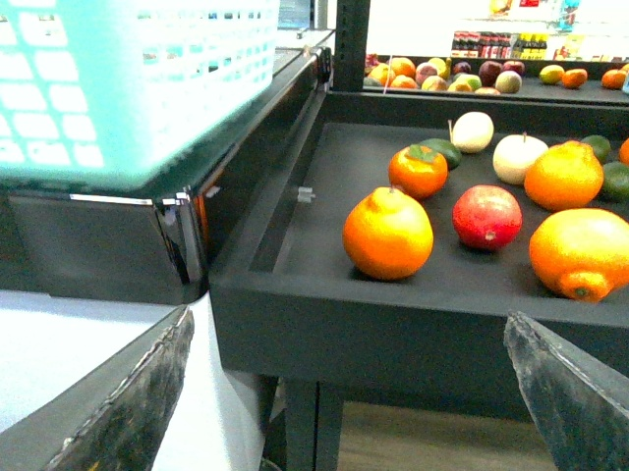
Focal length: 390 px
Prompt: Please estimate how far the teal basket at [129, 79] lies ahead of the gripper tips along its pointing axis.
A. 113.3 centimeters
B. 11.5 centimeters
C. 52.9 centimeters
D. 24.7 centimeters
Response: B

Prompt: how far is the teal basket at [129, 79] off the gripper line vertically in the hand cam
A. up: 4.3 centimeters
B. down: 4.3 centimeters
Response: A

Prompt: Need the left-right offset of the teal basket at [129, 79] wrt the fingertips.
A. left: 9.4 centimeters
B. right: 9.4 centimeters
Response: A

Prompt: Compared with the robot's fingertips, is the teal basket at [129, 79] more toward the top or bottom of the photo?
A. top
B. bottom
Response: A

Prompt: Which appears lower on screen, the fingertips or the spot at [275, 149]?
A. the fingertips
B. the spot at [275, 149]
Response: A

